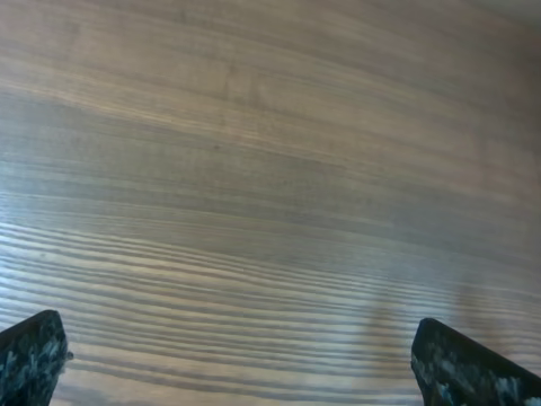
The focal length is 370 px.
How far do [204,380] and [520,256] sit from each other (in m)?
0.424

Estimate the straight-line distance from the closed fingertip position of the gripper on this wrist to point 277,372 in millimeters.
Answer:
254

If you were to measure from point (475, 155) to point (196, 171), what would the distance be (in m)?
0.393

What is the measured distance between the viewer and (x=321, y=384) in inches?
13.08

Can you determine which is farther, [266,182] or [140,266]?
[266,182]

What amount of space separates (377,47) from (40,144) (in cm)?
44.9

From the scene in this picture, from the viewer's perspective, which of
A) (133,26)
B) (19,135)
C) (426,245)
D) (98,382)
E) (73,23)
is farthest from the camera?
(426,245)

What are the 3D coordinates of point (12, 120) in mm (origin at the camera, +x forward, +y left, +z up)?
(306, 229, 74)

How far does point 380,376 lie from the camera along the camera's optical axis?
1.169 ft

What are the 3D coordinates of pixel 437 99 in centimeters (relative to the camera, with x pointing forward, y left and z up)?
(53.6, -23.7, 14.7)

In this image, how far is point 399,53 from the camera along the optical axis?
54.1cm

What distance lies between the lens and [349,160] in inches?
17.11

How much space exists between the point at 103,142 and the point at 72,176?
0.141 feet

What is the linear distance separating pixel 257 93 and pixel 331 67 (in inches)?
4.82

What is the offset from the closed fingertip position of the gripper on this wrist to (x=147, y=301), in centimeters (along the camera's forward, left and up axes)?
(20.5, 9.6, -4.9)

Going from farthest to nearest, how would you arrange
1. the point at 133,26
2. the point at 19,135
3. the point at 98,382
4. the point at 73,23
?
the point at 133,26
the point at 73,23
the point at 19,135
the point at 98,382

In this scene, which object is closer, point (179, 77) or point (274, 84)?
point (179, 77)

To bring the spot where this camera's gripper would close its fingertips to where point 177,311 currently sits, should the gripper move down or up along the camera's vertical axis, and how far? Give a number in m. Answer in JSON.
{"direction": "down", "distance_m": 0.059}

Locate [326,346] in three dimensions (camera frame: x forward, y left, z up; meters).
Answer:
(0.346, -0.052, -0.135)

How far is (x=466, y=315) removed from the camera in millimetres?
421

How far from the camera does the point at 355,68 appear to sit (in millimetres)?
495

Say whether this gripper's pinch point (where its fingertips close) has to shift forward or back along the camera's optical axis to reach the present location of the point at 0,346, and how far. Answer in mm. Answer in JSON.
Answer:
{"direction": "back", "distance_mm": 28}

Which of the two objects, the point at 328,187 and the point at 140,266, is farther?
the point at 328,187

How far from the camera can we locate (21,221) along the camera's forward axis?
11.12 inches

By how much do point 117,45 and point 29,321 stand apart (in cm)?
36.7

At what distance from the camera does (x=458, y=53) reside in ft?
1.956

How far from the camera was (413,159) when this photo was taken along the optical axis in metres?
0.474
